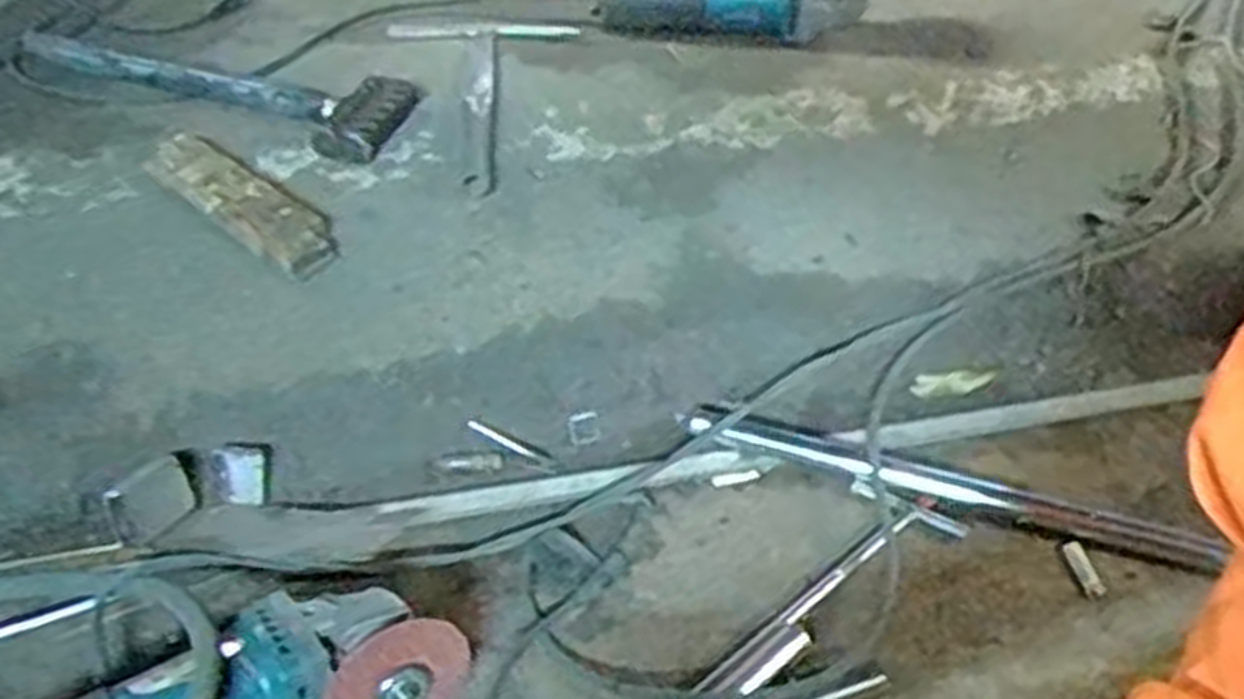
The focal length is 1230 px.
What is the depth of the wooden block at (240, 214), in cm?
89.7
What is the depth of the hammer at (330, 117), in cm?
100.6
